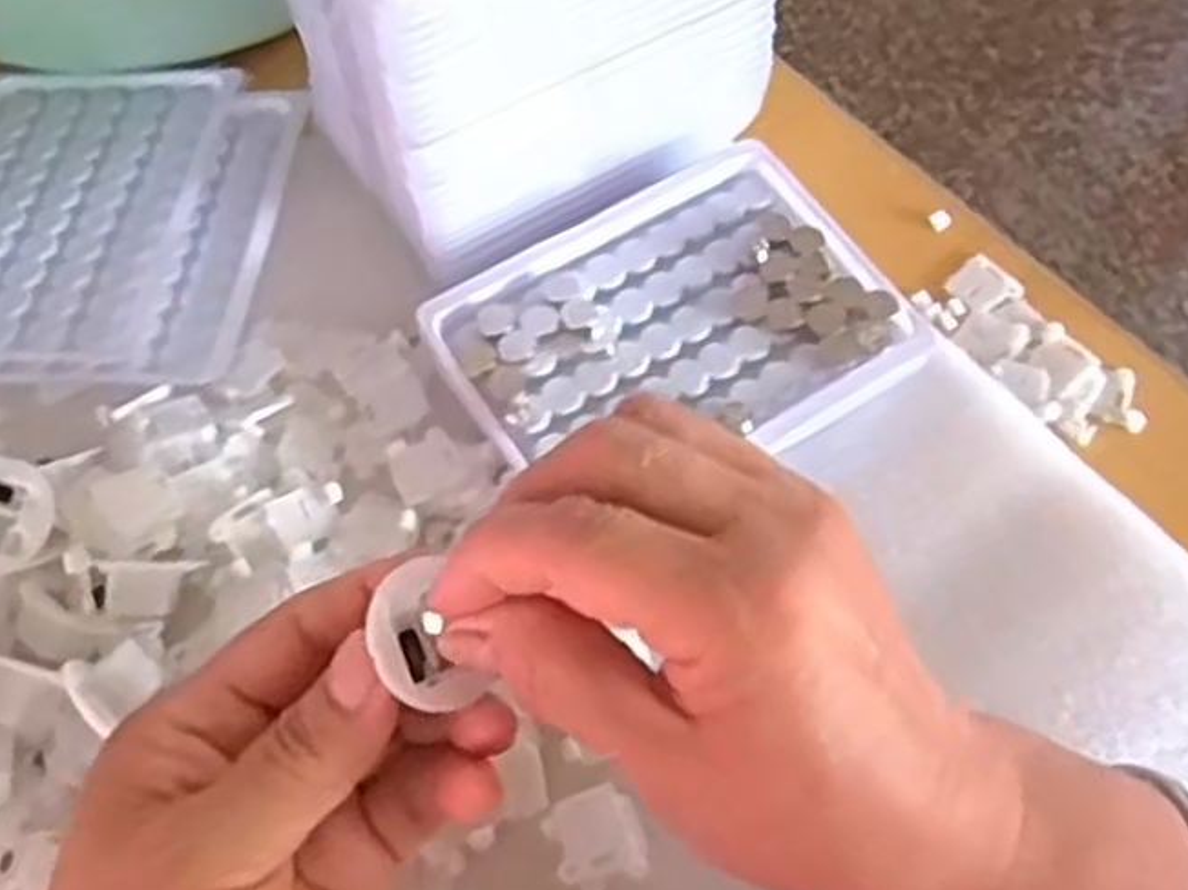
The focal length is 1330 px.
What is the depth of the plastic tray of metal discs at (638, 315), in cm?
40.9
